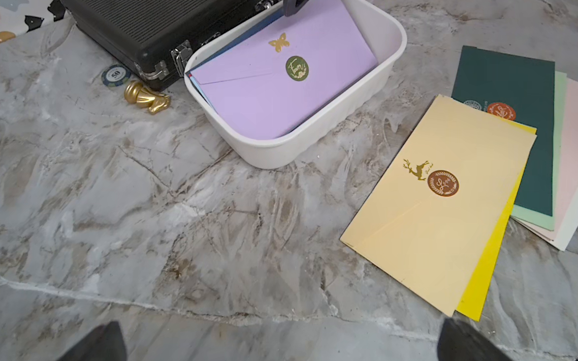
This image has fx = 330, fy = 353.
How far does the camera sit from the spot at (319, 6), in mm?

394 mm

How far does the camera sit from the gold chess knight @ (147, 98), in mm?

395 mm

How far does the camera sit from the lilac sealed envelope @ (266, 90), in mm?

354 mm

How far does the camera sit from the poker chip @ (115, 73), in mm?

428 mm

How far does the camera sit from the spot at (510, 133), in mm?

381 mm

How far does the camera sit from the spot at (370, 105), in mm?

406 mm

